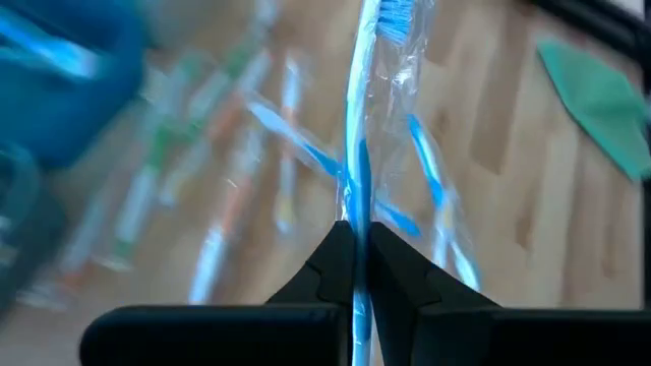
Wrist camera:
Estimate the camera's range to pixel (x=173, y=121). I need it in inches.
approx. 11.0 inches
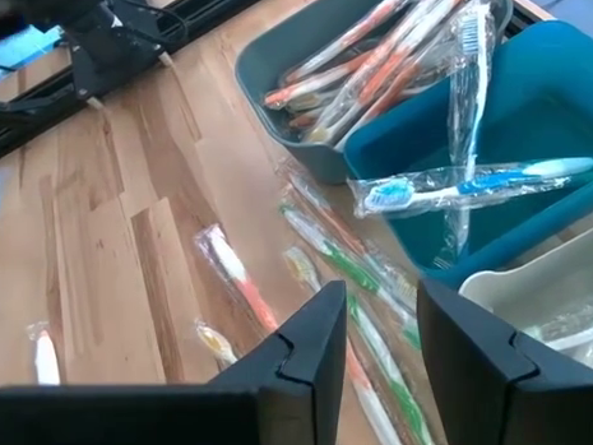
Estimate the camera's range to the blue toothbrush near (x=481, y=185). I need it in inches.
approx. 10.2 inches
